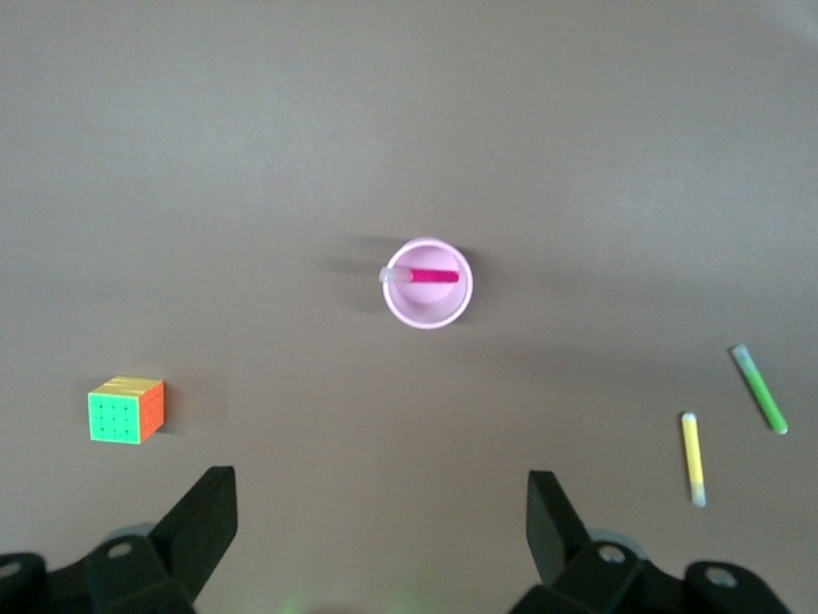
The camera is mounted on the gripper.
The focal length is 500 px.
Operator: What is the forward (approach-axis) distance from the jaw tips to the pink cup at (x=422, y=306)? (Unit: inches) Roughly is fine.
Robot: 17in.
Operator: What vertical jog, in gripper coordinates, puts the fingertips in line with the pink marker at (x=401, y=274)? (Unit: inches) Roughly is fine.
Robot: It's 3in up.
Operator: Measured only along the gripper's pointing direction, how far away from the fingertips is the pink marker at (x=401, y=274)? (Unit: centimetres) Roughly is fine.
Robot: That'd be 34cm.
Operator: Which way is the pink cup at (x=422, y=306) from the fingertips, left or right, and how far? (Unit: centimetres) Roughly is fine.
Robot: 2cm right, approximately.
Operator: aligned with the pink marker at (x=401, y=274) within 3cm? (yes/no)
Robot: No.
